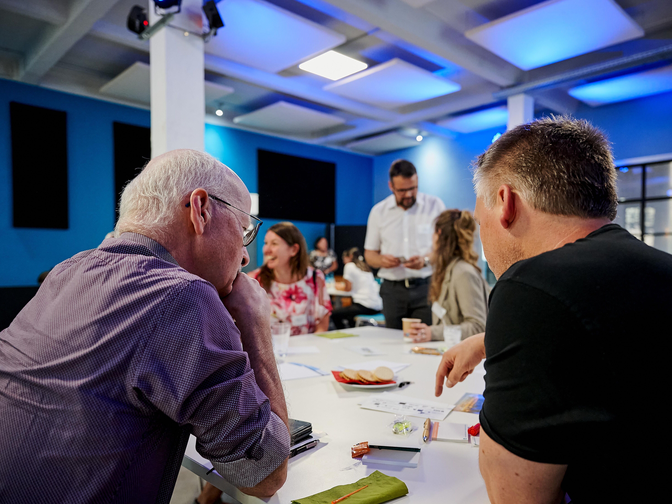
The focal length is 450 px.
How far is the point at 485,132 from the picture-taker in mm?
7813

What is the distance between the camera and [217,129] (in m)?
7.16

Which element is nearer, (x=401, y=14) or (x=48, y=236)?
(x=401, y=14)

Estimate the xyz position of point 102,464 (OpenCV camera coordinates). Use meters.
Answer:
(-0.37, 0.34, 0.72)

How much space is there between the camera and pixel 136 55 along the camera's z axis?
5.33m

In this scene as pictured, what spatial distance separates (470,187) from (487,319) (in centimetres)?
701

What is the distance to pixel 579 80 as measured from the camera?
17.6 feet

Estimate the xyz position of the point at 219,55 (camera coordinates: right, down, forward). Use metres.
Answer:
(-1.23, -2.08, 4.81)

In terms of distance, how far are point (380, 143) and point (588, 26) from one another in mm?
4594

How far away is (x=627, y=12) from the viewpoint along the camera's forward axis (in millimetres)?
4415

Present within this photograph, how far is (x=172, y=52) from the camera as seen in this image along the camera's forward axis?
3039mm

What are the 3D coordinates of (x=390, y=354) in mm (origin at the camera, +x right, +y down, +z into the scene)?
(250, 468, 2074)

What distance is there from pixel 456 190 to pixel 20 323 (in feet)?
25.2

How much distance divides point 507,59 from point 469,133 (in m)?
3.20

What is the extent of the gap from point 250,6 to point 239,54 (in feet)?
3.24

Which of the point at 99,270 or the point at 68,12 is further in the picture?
the point at 68,12

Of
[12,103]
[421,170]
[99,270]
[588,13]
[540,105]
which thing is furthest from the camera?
[421,170]

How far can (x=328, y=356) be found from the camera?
205 cm

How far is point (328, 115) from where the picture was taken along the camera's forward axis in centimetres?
677

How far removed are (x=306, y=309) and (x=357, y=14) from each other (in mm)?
2502

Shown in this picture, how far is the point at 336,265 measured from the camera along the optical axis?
740cm

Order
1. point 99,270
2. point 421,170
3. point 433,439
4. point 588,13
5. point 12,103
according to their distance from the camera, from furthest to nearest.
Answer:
point 421,170 > point 12,103 > point 588,13 > point 433,439 > point 99,270

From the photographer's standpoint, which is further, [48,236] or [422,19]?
[48,236]
